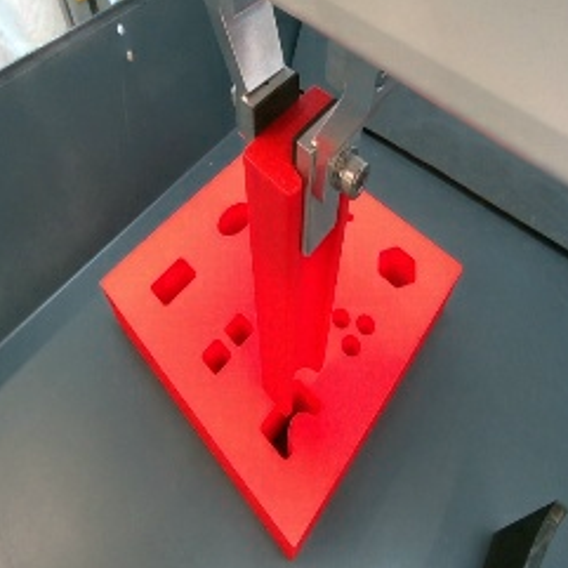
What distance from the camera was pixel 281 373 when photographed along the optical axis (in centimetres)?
21.8

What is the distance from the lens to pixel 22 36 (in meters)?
0.38

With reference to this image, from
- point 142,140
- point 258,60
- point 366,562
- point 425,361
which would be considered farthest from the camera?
point 142,140

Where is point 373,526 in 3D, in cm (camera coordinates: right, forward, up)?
(6.7, 27.5, -13.6)

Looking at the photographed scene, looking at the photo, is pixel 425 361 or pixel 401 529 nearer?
pixel 401 529

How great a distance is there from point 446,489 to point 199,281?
0.23 meters

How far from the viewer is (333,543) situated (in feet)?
0.88

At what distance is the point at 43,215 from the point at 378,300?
1.031 feet

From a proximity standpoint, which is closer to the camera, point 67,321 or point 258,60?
point 258,60

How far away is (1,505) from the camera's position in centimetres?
27.5

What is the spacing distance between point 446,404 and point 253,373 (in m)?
0.17

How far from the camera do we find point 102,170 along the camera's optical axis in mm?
372

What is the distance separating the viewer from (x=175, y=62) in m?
0.40

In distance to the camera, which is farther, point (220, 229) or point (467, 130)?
point (467, 130)

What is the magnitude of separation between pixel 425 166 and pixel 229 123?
0.25 m

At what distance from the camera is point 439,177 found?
1.479 ft

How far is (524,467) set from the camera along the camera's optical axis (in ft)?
0.97

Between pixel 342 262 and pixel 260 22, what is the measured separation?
0.732 ft

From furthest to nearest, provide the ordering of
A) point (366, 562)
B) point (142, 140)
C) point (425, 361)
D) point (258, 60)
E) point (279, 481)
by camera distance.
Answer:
point (142, 140) > point (425, 361) > point (366, 562) > point (279, 481) > point (258, 60)

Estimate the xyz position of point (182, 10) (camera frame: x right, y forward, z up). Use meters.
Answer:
(-0.109, 0.392, 0.222)

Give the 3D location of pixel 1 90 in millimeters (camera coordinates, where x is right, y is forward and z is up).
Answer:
(-235, 295, 120)

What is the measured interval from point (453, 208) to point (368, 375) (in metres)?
0.23

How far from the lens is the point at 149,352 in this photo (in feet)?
0.94
